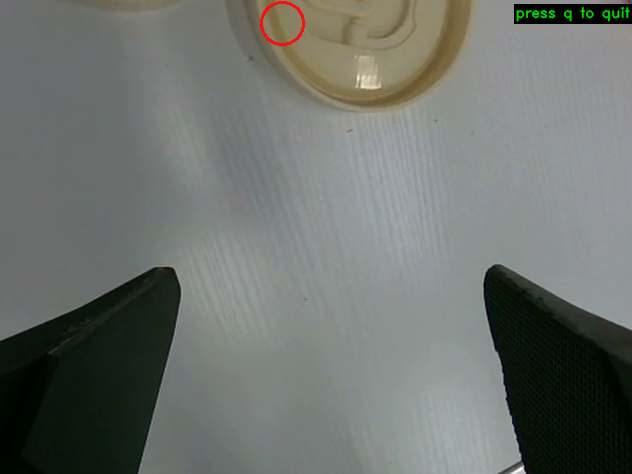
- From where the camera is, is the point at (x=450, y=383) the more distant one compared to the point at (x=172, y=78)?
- yep
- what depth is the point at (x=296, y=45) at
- Around 0.252 meters.
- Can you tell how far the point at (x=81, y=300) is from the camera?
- 0.251 meters, roughly.
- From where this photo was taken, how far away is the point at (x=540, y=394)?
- It's about 0.111 meters away.
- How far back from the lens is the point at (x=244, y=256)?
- Close to 0.273 meters.
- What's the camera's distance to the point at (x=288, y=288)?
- Estimated at 0.285 meters.
